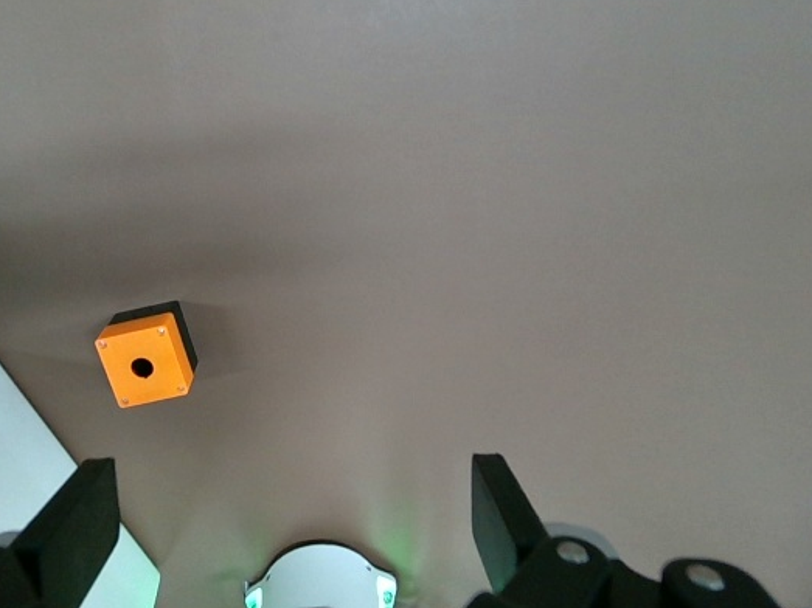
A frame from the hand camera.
Q1. Determine if the orange box at pixel x=146, y=351 is positioned left of the end effector. Reply YES or NO.
A1. YES

